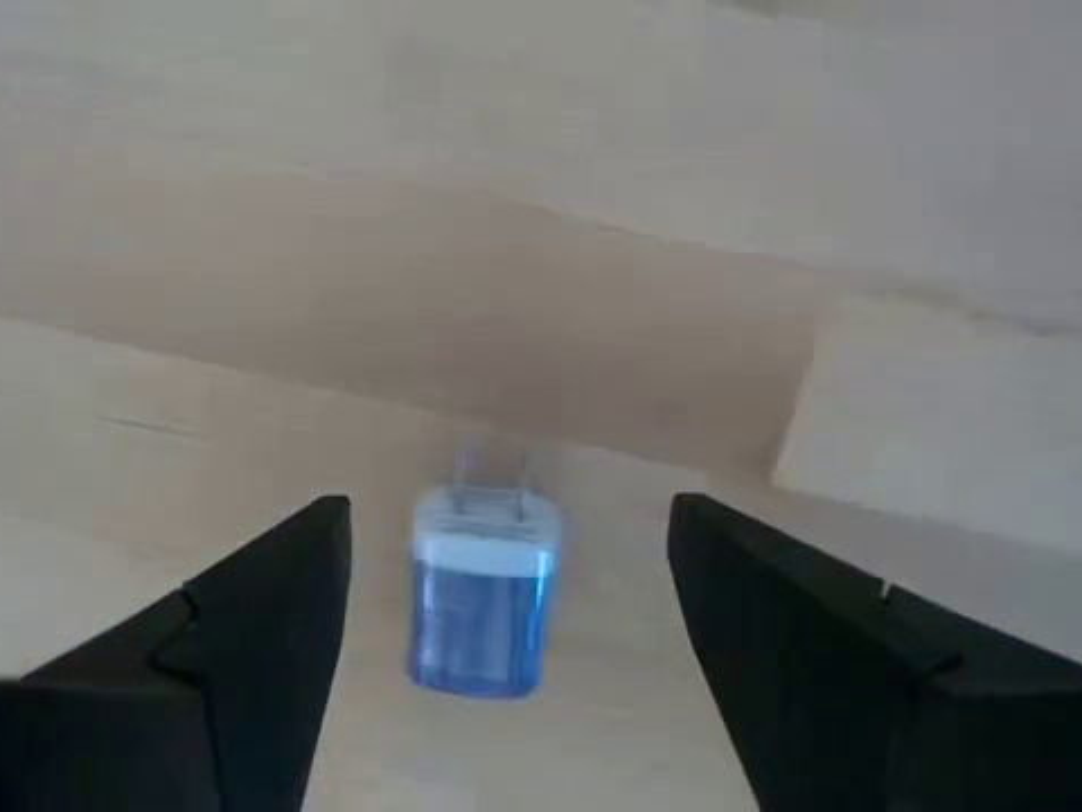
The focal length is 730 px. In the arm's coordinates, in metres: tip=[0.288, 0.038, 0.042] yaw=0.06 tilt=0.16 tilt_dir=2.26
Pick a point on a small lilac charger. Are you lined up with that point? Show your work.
Small lilac charger: pixel (488, 592)
Going straight down, the gripper lands at: (522, 421)
Error right in the picture ≈ -0.006 m
Error up in the picture ≈ -0.029 m
Picture right, in the arm's axes = (cos(yaw), sin(yaw)) = (cos(0.06), sin(0.06)) = (0.998, 0.060)
Picture up, in the arm's axes = (-sin(yaw), cos(yaw)) = (-0.060, 0.998)
Move = error right × picture right + error up × picture up = -0.006 × (0.998, 0.060) + (-0.029) × (-0.060, 0.998) = (-0.004, -0.029) m
Target = tip + move = (0.288, 0.038) + (-0.004, -0.029) = (0.284, 0.009) m
Length of the move = √((-0.004)² + (-0.029)²) = 0.029 m
Lined up (within 0.02 m)? 0.029 ≥ 0.02, so no
